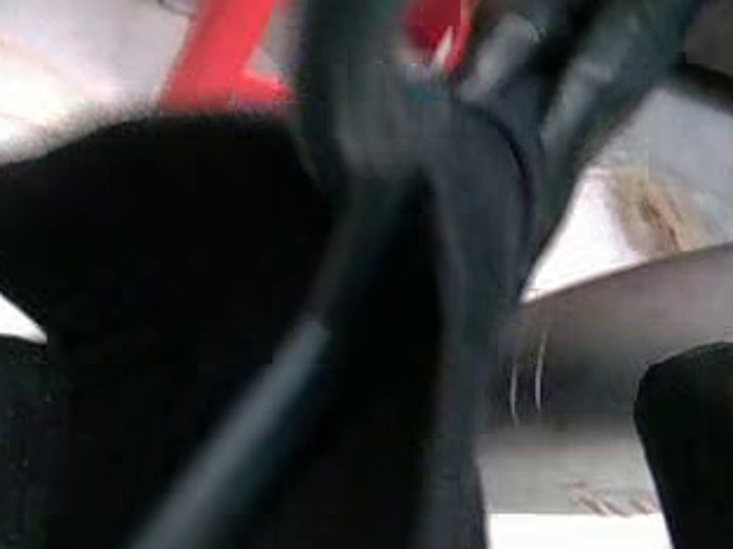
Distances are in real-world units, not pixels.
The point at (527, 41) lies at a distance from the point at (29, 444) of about 130 mm.
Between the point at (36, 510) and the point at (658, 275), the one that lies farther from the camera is the point at (658, 275).
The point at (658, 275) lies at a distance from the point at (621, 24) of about 163 mm.
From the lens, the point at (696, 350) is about 101 mm away.
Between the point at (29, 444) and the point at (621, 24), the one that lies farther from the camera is the point at (621, 24).
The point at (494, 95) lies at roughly 174 mm from the camera.
